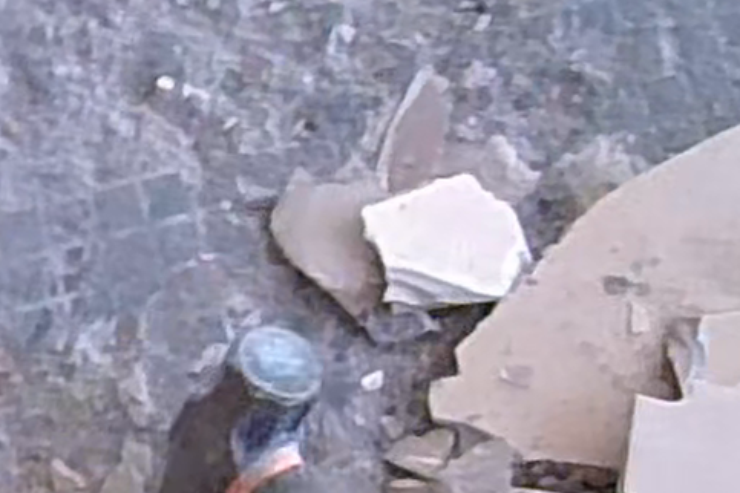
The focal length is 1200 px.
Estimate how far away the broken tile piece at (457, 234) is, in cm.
55.1
